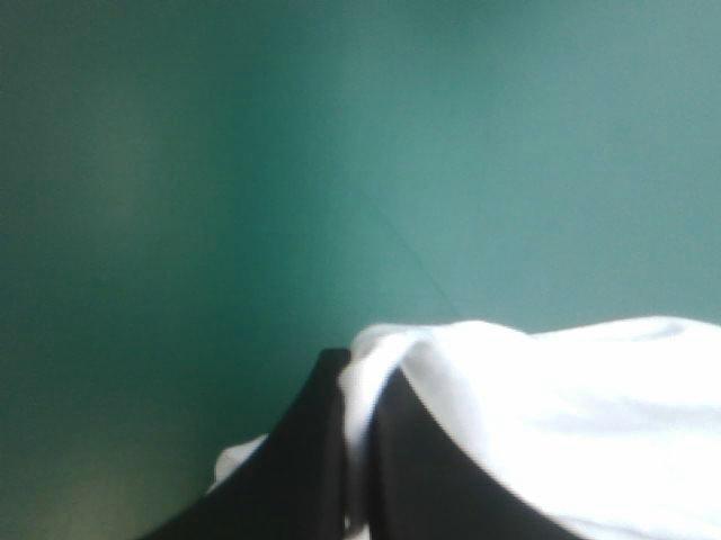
Checking point (515, 504) against point (114, 342), the farther from the camera turns out to be point (114, 342).
By my estimate, point (457, 286) is 0.22 m from the camera.
The range from the camera to point (545, 339) is 0.21 m.
Along the camera's viewing axis, point (172, 110) is 0.25 m out.
Point (257, 241) has a depth from the camera of 0.23 m.
Along the camera's viewing axis, point (426, 469) is 0.07 m out.
